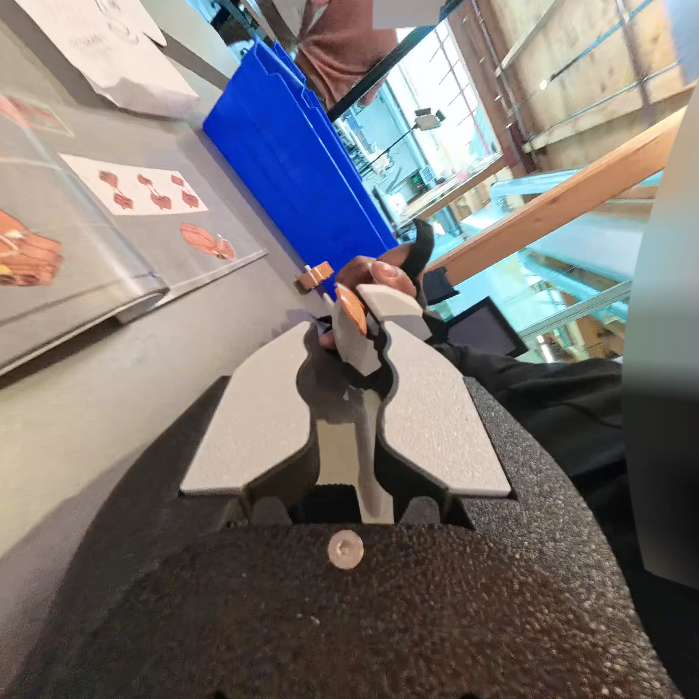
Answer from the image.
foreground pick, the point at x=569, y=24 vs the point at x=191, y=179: the point at x=191, y=179
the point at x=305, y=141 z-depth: 315 mm
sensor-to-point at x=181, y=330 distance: 177 mm
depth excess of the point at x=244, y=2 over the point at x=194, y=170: 1627 mm
